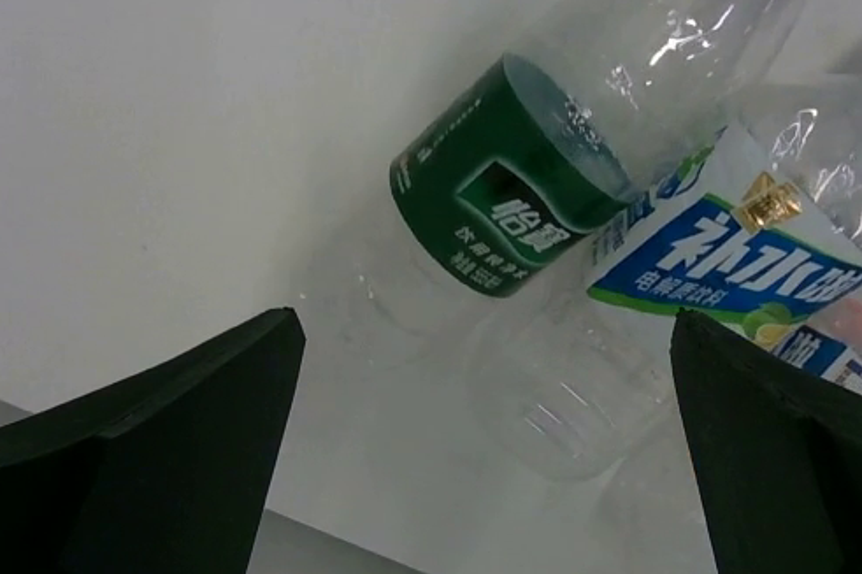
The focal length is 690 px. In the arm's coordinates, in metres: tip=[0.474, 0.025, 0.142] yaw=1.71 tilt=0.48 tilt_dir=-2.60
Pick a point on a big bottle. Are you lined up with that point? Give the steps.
Big bottle: pixel (611, 85)
Going straight down, the gripper lands at: (531, 214)
Error right in the image ≈ 0.019 m
Error up in the image ≈ 0.029 m
Image right, in the arm's axes = (cos(yaw), sin(yaw)) = (cos(1.71), sin(1.71)) = (-0.139, 0.990)
Image up, in the arm's axes = (-sin(yaw), cos(yaw)) = (-0.990, -0.139)
Move = error right × image right + error up × image up = 0.019 × (-0.139, 0.990) + 0.029 × (-0.990, -0.139) = (-0.031, 0.015) m
New position = tip + move = (0.474, 0.025) + (-0.031, 0.015) = (0.443, 0.040) m
Length of the move = √((-0.031)² + 0.015²) = 0.034 m
Lined up (within 0.02 m)? 0.034 ≥ 0.02, so no
